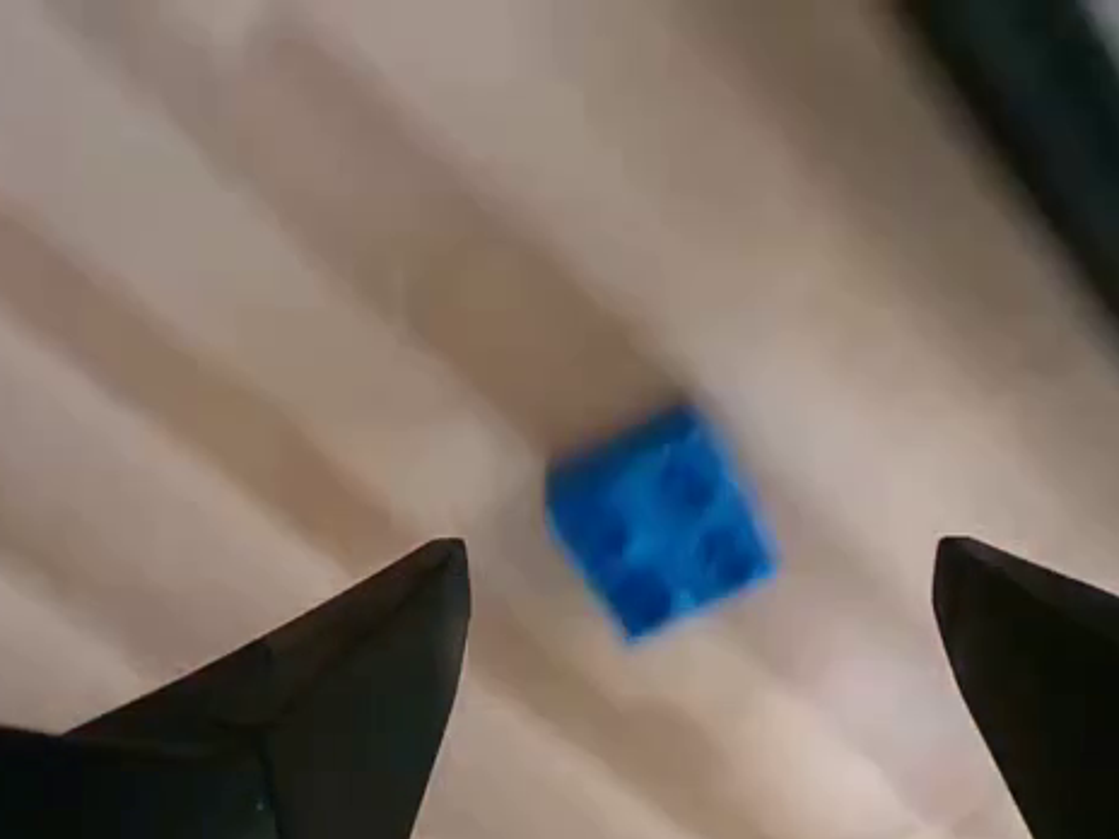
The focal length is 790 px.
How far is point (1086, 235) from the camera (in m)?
0.14
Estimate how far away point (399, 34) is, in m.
0.12
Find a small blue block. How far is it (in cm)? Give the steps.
Position in the image: (652, 517)
Edge pixels: (577, 562), (740, 483)
Apparent size = √((740 − 577)² + (562 − 483)²) = 181 px
True size ≈ 3.2 cm
Depth = focal length × true size ÷ apparent size = 790 × 3.2 ÷ 181 = 14.0 cm
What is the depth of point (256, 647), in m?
0.07
